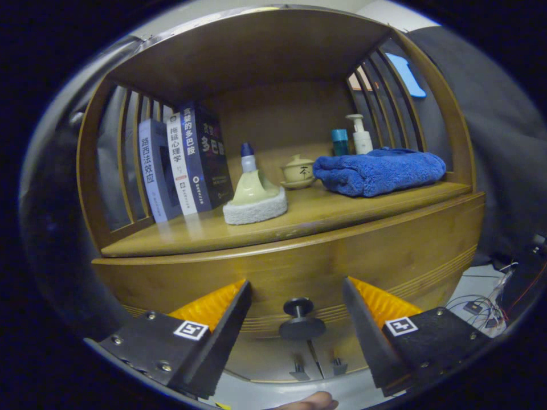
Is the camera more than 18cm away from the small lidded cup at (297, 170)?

yep

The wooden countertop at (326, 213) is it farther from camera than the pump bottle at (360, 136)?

nope

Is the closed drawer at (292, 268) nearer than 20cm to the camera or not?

yep

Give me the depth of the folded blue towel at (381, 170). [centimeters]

18.4cm

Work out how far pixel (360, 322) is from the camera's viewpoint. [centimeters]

7.9cm

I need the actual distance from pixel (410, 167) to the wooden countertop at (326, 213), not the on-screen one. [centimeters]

13.6cm

